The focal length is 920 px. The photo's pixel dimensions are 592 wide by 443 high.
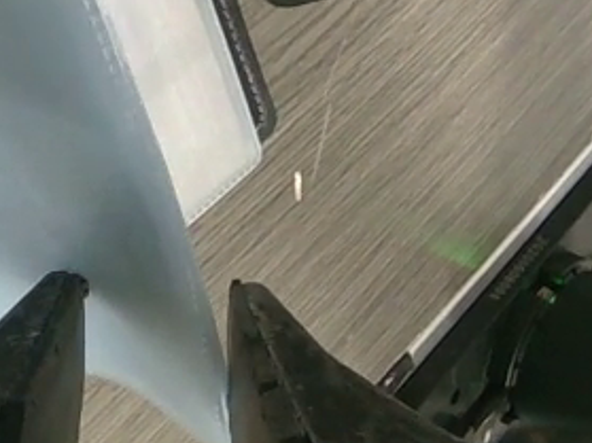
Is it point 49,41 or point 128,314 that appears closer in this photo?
point 49,41

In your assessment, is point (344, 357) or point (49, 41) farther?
point (344, 357)

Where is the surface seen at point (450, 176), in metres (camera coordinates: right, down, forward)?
(0.047, -0.014, 0.296)

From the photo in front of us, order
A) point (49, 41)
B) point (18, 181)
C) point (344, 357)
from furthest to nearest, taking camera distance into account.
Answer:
point (344, 357) → point (18, 181) → point (49, 41)

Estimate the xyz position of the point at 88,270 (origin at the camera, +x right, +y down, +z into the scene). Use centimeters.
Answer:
(-3.1, 0.7, 13.5)

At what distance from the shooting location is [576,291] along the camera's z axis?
0.345 m

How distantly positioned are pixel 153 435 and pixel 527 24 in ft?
0.564

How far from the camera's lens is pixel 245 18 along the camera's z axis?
20.0 cm

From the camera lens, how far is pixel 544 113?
1.084 ft

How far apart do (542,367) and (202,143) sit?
194 mm

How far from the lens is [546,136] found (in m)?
0.337

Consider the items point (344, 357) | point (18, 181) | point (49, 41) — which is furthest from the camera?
point (344, 357)

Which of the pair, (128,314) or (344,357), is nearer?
(128,314)

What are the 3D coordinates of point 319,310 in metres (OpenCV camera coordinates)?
(0.005, 0.025, 0.265)

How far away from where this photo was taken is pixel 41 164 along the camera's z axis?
121 millimetres

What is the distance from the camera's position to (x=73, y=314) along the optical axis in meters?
0.129

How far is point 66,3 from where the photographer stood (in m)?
0.099

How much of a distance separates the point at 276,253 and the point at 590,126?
175mm

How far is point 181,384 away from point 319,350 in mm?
44

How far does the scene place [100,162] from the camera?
116 mm

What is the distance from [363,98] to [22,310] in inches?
5.72

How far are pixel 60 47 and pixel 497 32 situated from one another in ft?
0.672

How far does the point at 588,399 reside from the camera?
327mm
